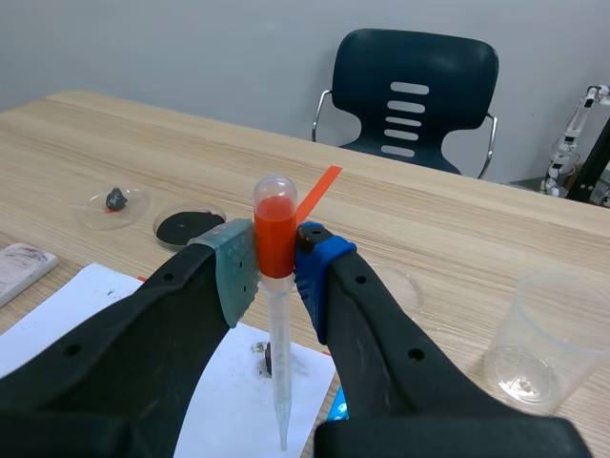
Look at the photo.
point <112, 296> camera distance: 384 mm
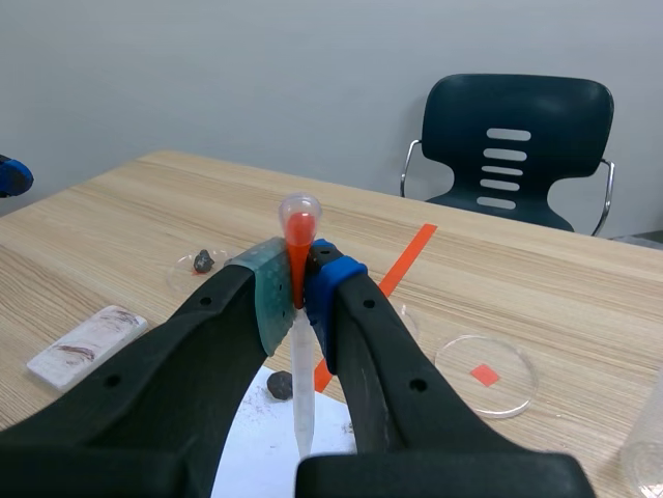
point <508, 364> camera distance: 384 mm
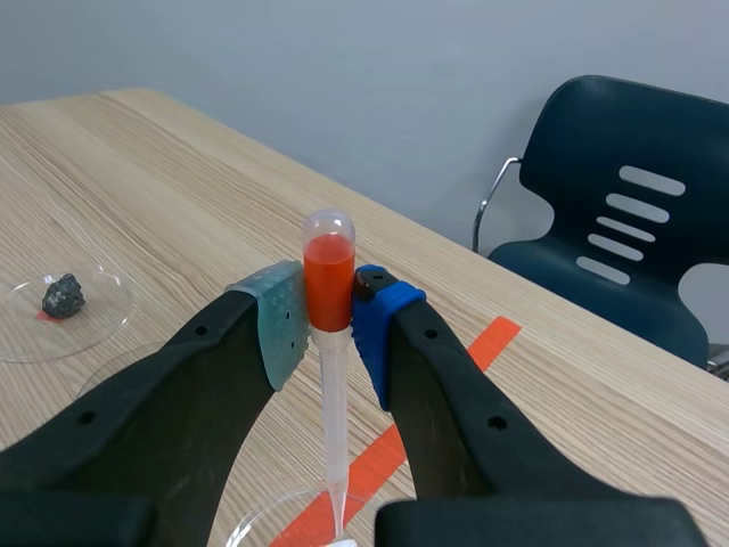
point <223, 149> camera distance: 548 mm
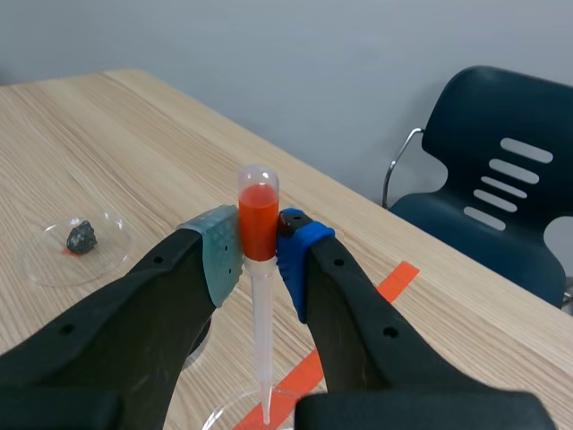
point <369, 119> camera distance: 928 mm
